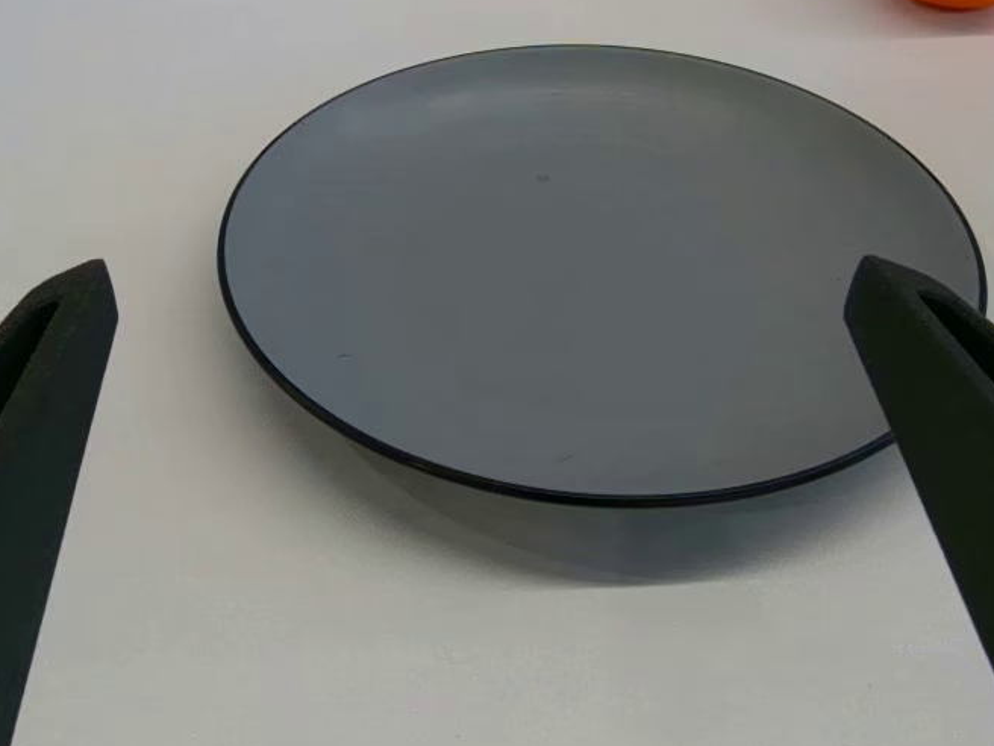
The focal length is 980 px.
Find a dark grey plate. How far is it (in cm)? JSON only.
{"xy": [602, 272], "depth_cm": 30.4}
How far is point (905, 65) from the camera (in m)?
0.411
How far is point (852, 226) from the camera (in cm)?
30.6
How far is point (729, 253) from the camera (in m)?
0.308
